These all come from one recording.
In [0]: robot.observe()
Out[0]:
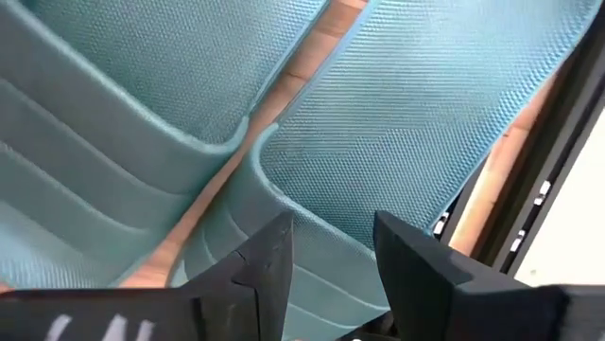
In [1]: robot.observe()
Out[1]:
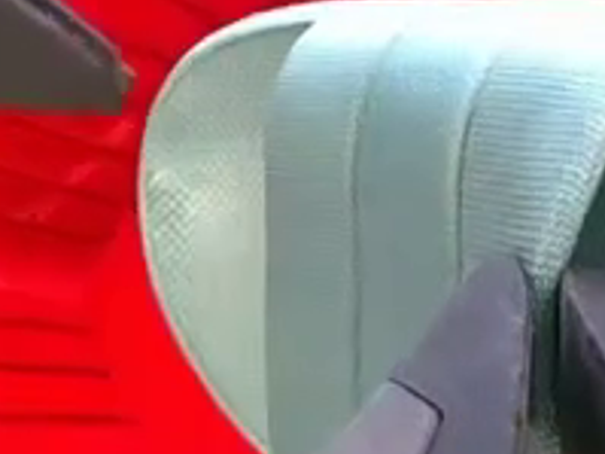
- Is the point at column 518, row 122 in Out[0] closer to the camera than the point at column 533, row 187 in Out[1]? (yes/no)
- No
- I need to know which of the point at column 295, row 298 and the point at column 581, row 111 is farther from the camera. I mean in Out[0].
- The point at column 581, row 111
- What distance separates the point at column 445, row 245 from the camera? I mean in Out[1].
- Around 121 millimetres
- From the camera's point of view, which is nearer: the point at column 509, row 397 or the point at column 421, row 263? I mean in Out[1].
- The point at column 509, row 397
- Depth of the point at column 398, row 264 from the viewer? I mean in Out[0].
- Around 83 millimetres
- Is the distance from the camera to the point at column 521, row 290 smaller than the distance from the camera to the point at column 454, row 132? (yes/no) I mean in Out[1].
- Yes
